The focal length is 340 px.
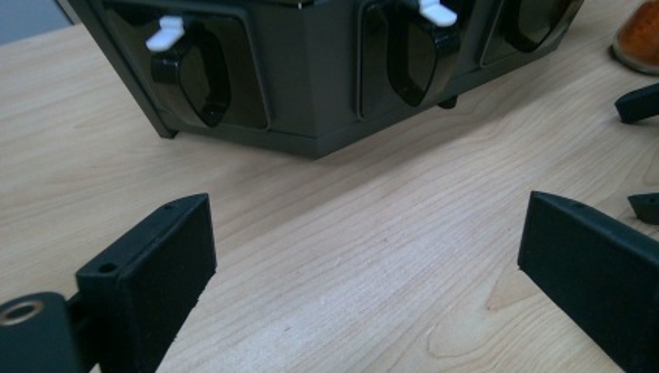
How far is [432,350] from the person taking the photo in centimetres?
16.6

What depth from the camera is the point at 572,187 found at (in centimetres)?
21.7

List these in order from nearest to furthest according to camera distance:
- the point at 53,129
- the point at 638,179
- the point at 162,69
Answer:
the point at 162,69
the point at 638,179
the point at 53,129

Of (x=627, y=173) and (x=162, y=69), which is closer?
(x=162, y=69)

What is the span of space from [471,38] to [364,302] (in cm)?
19.8

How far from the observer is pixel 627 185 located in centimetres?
21.6

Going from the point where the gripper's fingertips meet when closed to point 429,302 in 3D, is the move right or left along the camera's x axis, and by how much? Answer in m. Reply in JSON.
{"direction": "right", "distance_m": 0.044}

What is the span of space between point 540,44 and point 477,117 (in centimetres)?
8.9

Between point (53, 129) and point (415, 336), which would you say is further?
point (53, 129)

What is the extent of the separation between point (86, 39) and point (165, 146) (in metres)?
0.208

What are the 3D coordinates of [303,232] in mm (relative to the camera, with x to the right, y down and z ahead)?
(-16, 28, 208)

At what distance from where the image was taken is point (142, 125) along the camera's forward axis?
274mm

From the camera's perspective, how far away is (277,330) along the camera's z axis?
178 millimetres

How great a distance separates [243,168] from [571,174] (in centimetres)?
22.3

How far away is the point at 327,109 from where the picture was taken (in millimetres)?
212

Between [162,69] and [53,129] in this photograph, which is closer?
[162,69]

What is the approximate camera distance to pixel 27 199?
0.233 m

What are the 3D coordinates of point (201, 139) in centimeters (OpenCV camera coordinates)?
(-10.0, -3.7, 26.2)

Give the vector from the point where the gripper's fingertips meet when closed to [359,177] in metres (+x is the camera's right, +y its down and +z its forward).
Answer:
(0.011, -0.014, 0.117)

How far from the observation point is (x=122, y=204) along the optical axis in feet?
0.747

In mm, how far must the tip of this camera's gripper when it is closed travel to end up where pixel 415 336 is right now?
96

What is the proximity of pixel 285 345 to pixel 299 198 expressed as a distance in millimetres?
90

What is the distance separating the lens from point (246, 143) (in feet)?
0.824

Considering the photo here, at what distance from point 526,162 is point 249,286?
0.197 m

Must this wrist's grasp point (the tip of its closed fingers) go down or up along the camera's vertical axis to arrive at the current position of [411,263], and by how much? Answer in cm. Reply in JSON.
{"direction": "down", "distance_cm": 3.6}

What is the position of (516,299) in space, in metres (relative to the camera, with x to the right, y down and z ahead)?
(0.099, 0.059, 0.177)

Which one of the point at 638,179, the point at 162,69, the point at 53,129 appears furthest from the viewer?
the point at 53,129
